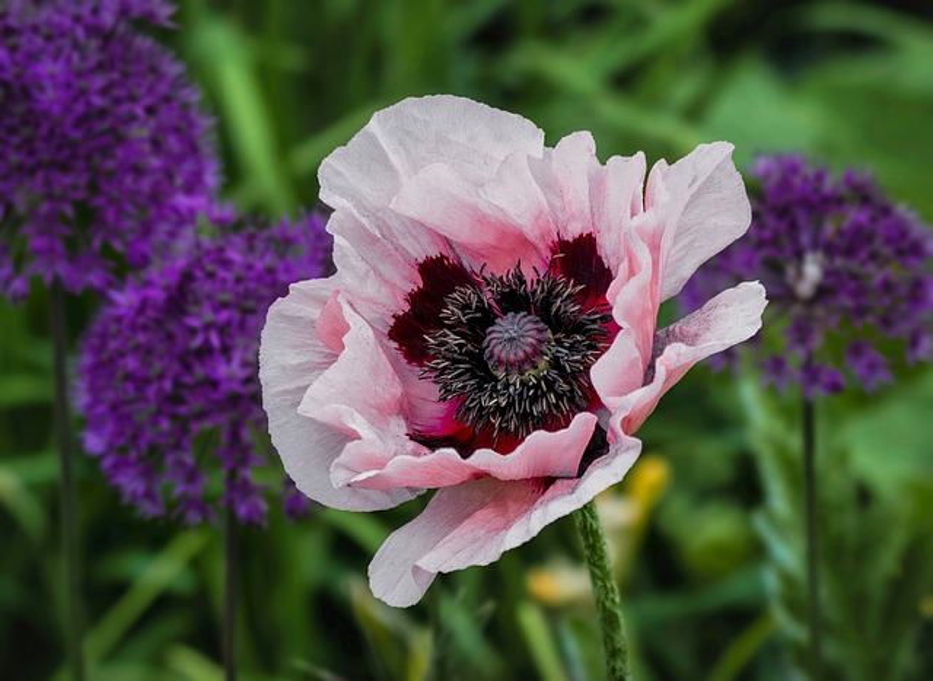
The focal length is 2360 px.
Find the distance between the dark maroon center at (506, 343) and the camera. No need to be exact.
51 centimetres
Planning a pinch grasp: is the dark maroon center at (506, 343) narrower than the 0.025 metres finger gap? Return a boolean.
false
